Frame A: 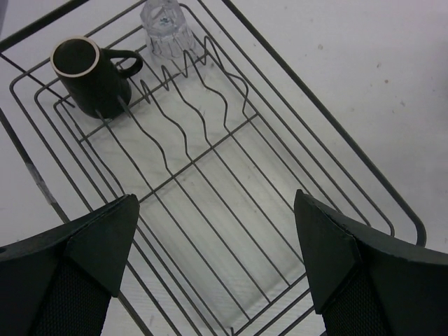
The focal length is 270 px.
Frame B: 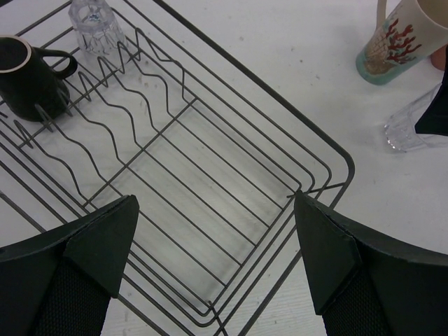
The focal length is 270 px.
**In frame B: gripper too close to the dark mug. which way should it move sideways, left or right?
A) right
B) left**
A

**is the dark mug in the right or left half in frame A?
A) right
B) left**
B

